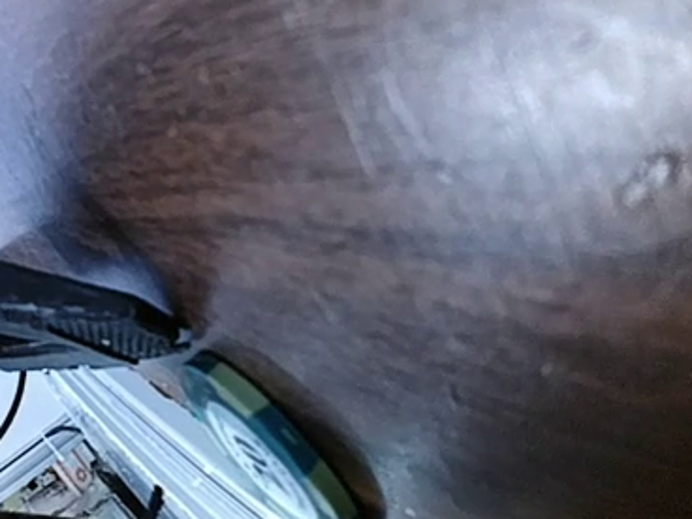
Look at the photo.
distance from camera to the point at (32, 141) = 0.099m
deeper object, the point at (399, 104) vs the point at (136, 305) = The point at (136, 305)
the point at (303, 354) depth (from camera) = 0.065m
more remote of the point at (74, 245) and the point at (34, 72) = The point at (74, 245)
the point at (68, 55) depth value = 0.065m
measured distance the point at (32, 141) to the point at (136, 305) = 0.040m
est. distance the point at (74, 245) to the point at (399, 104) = 0.105m
